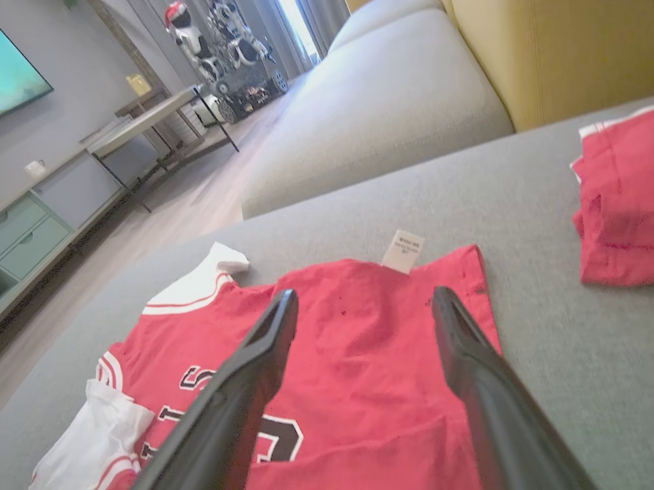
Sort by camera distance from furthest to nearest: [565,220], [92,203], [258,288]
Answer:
[92,203] > [258,288] > [565,220]

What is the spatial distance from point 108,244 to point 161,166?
94.0 centimetres

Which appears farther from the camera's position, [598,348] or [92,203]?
[92,203]

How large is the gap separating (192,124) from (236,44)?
813 mm

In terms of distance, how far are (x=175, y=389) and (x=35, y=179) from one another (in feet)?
7.743

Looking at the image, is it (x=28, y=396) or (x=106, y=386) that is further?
(x=28, y=396)

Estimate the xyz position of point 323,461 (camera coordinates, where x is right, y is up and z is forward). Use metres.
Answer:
(-0.003, -0.125, 0.185)

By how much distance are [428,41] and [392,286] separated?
2.959 ft

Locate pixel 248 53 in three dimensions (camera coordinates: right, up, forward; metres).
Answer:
(-0.695, 1.729, 3.235)

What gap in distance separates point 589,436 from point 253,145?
2527 millimetres

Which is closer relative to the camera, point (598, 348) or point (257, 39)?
point (598, 348)

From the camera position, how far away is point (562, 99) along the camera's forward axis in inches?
17.70

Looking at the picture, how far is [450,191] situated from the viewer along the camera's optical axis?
13.23 inches

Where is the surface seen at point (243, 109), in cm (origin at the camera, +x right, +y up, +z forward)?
(-76.7, 126.1, 332.2)

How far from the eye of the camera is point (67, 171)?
7.420 feet

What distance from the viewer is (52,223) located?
2107 mm

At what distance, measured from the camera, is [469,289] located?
22.7cm

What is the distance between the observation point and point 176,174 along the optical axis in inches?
111.87

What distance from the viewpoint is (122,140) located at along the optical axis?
6.838 feet

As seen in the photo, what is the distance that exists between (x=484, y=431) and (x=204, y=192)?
2.253 m

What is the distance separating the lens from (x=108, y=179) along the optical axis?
2.491 meters

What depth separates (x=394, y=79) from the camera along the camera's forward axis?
0.773 m

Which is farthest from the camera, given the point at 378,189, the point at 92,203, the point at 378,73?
the point at 92,203
